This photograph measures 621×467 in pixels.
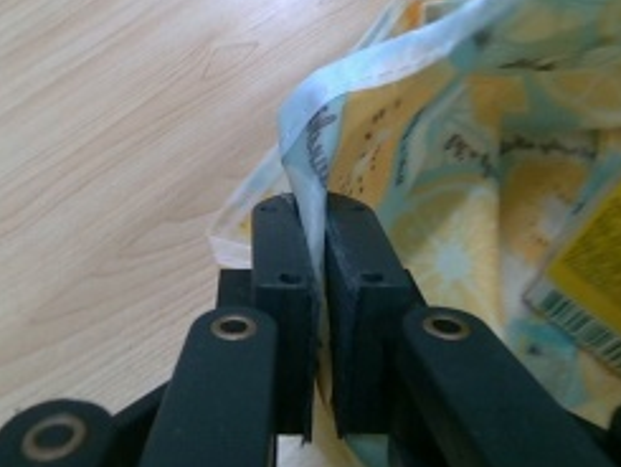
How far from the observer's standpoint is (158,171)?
0.738 feet

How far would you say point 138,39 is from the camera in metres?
0.26

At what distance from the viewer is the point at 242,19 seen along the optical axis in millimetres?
264

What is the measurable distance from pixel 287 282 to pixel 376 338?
0.049 ft

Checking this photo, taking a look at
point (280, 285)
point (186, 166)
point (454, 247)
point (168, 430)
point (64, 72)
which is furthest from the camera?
point (64, 72)

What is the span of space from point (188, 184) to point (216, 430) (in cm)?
17.6

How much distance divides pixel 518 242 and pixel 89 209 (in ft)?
0.54

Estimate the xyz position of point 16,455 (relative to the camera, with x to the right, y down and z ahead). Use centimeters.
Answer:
(-2.9, 2.2, 5.3)

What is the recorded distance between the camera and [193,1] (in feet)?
0.89

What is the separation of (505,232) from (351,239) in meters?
0.13

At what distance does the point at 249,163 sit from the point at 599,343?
5.34 inches

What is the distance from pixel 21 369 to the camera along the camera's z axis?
189 millimetres

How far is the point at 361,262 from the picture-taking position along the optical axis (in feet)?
0.28

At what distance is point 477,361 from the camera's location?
0.07 meters

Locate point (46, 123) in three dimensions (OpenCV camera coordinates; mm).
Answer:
(-122, -51, 240)

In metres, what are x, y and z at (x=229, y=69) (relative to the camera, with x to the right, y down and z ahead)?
(-0.038, -0.076, 0.249)

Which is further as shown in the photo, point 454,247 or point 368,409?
point 454,247

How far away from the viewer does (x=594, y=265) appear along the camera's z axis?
0.15 meters

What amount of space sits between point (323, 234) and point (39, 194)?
0.566ft

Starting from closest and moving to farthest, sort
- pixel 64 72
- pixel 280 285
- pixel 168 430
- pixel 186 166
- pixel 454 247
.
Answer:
pixel 168 430, pixel 280 285, pixel 454 247, pixel 186 166, pixel 64 72

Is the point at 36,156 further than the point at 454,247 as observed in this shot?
Yes

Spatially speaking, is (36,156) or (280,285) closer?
(280,285)

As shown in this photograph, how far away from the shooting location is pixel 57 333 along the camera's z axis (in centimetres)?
19.4
